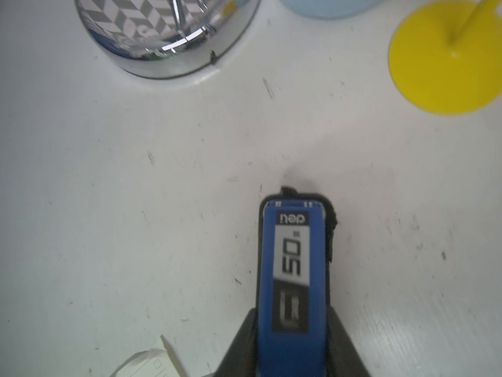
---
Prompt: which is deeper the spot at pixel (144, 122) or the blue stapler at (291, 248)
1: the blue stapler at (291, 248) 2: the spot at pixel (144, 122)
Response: 2

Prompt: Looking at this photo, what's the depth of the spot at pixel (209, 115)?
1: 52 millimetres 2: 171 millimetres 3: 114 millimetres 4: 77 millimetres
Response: 2

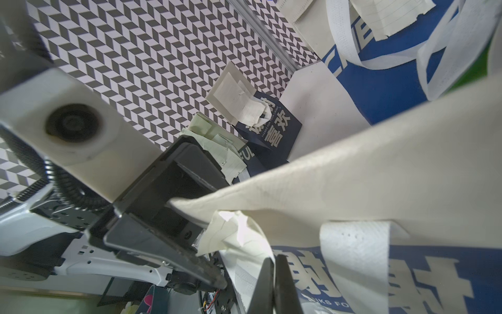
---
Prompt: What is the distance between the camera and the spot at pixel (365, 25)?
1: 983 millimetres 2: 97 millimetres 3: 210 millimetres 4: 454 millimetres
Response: 3

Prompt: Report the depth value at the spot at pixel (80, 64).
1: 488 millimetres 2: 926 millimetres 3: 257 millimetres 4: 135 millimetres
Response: 1

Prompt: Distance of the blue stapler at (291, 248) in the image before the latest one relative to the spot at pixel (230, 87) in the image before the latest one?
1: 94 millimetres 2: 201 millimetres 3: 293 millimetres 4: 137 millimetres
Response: 4

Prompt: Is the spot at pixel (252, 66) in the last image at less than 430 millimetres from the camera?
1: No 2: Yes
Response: 1

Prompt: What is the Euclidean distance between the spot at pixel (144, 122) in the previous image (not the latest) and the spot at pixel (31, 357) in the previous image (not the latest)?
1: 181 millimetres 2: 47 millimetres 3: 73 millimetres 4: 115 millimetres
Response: 1

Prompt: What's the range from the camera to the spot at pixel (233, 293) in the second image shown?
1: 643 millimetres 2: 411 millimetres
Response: 2

